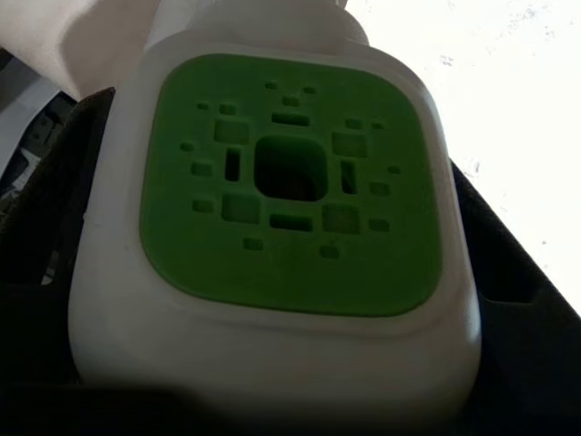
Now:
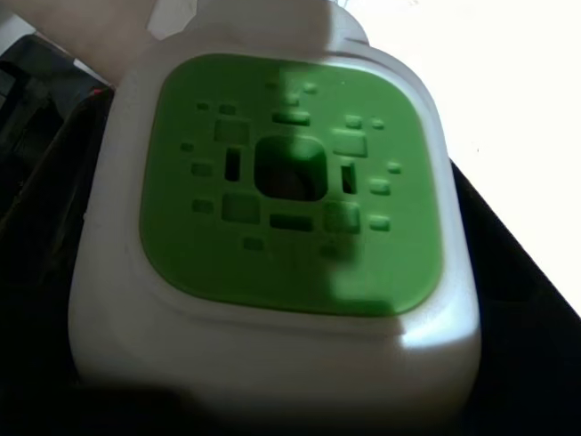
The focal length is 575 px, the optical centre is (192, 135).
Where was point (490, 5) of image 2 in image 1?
out of view
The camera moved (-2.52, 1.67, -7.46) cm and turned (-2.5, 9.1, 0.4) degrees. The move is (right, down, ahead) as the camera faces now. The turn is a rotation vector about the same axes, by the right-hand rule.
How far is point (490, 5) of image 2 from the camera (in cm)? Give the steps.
In image 1: out of view, so can't triangulate
Depth ≈ 27.0 cm
